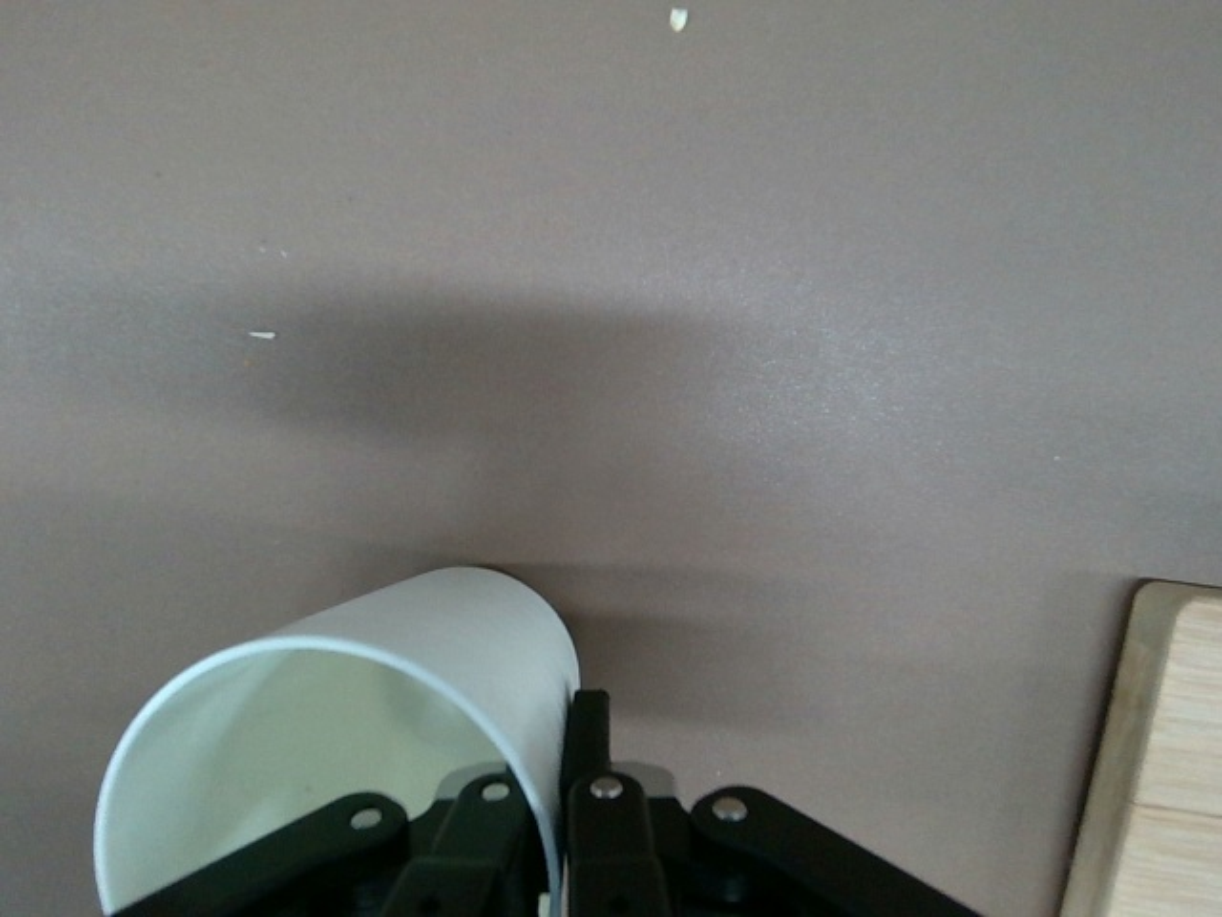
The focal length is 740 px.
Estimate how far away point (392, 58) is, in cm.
17.6
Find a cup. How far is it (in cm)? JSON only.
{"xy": [440, 673], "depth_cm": 10.9}
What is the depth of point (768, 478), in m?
0.185
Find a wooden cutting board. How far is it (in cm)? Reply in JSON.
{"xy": [1148, 858], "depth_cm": 17.8}
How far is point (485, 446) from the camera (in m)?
0.185
